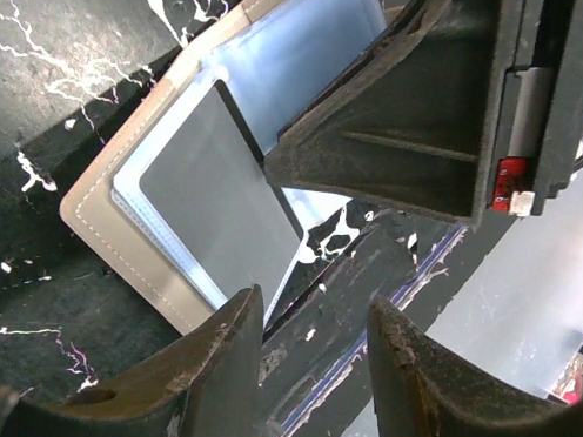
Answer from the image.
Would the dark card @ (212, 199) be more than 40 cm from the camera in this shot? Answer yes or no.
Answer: no
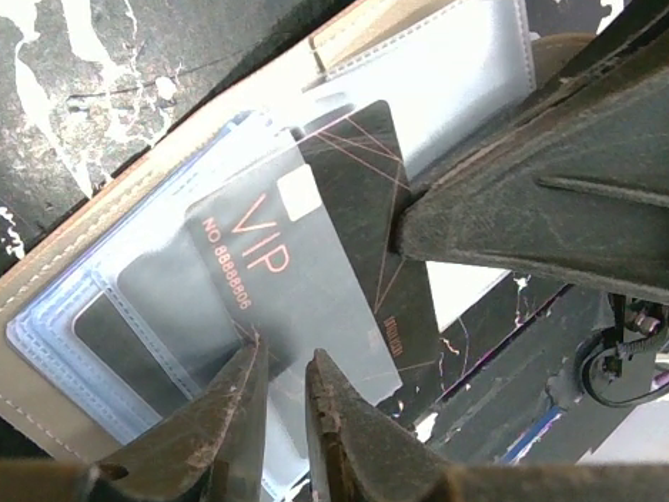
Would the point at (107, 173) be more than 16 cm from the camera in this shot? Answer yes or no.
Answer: no
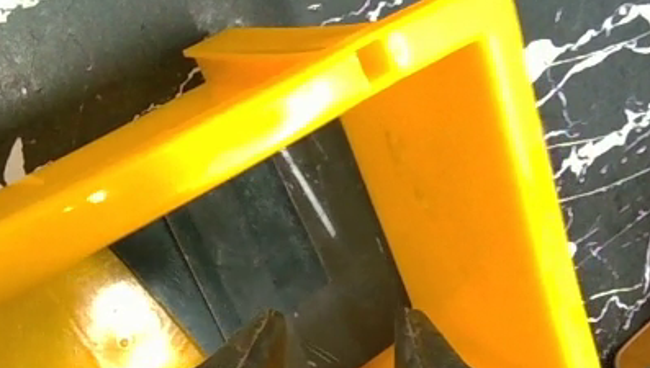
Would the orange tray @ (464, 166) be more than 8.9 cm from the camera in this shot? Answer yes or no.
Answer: yes
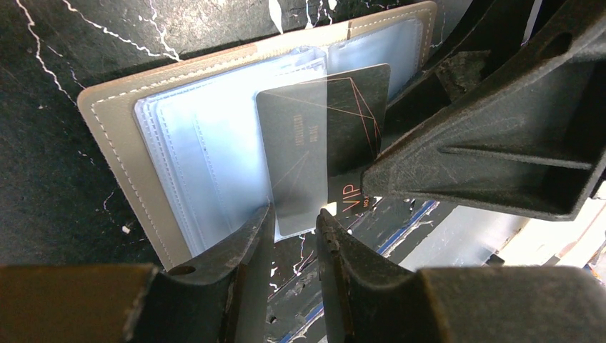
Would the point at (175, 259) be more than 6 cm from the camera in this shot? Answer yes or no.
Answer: yes
